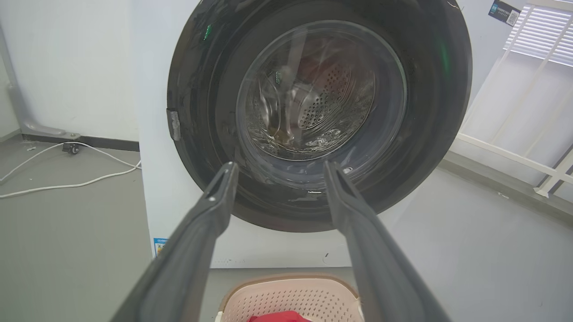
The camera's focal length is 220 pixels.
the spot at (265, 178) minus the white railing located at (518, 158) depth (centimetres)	-106.6
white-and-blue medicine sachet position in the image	not found
